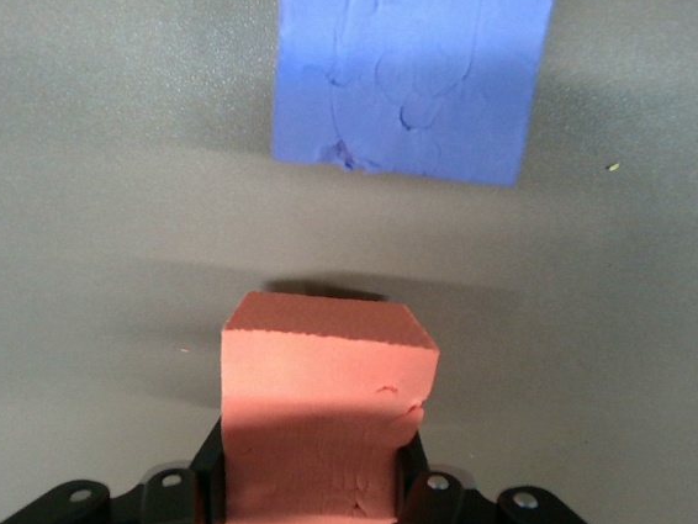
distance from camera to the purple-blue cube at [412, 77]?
11.4 cm

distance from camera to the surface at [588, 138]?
17.3 cm

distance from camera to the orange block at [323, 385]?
12.8 cm

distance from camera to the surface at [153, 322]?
20.0 cm

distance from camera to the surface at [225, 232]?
18.6 cm

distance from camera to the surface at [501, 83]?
11.4 cm

